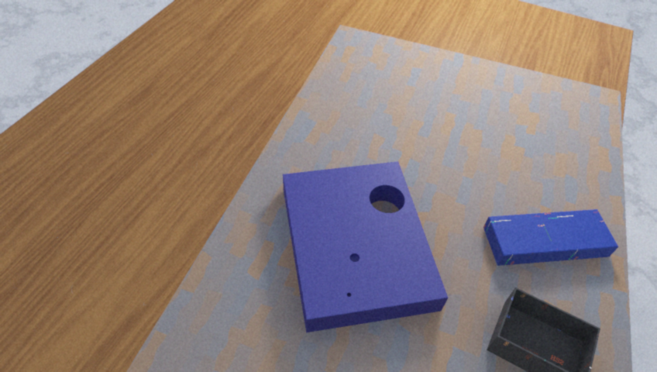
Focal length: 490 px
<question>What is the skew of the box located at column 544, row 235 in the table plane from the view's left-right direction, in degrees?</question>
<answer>approx. 6°</answer>
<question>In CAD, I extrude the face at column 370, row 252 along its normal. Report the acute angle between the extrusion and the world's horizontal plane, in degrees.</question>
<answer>approx. 90°</answer>
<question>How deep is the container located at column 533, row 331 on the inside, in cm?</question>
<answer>approx. 3.1 cm</answer>
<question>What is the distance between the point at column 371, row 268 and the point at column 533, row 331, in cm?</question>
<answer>approx. 16.5 cm</answer>
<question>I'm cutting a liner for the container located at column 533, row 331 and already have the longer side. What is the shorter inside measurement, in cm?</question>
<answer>approx. 5.3 cm</answer>
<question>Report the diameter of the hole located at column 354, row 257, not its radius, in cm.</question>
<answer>approx. 1.0 cm</answer>
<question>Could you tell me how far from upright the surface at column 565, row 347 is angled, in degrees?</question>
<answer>approx. 90°</answer>
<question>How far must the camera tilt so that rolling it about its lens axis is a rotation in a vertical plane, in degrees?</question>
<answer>approx. 51°</answer>
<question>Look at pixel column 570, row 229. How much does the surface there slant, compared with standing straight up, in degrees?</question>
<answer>approx. 90°</answer>
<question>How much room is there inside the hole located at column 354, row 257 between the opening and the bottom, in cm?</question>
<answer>approx. 0.5 cm</answer>
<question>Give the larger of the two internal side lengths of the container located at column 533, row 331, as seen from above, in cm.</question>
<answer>approx. 7.5 cm</answer>
